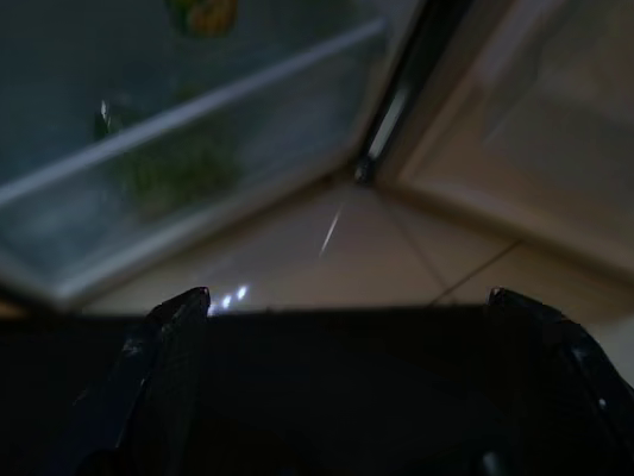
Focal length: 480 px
[request] Quick one: depth of the surface at (602, 26)?
[reply] approx. 0.400 m
[request] Let me know the depth of the surface at (535, 248).
[reply] approx. 0.793 m
[request] Distance of the surface at (362, 188) from camera < 0.5 m?
[reply] no
[request] What is the depth separation between the surface at (558, 38) and the surface at (248, 288), the farther of the two?
[reply] approx. 0.277 m
[request] Looking at this photo, what's the depth of the surface at (500, 276)?
[reply] approx. 0.774 m
[request] Next, the distance between the surface at (558, 38) and the surface at (362, 188).
[reply] approx. 0.407 m
[request] So how far away from us is the surface at (145, 346) in this picture?
[reply] approx. 0.078 m
[request] how far away is the surface at (535, 248) from the surface at (248, 288)
[reply] approx. 0.480 m
